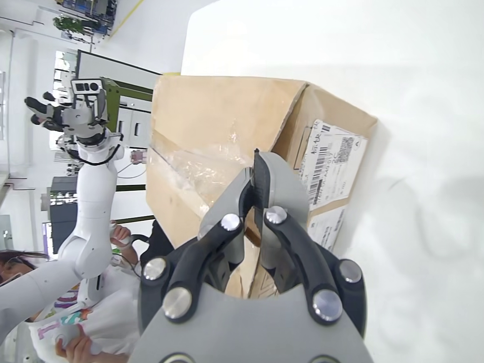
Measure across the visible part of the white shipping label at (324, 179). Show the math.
Actual span ≈ 8.2 cm
Edge pixels: (314, 208), (342, 129)
Span in pixels = √((342 − 314)² + (208 − 129)²) = 84 px
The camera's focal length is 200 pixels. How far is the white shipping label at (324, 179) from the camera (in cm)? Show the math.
Distance = focal length × actual span ÷ span in pixels = 200 × 8.2 ÷ 84 = 19.5 cm
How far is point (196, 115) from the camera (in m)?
0.208
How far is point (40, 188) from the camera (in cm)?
425.4
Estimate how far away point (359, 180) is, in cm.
25.3
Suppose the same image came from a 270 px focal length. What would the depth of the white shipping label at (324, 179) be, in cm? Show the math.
Distance = focal length × actual span ÷ span in pixels = 270 × 8.2 ÷ 84 = 26.4 cm
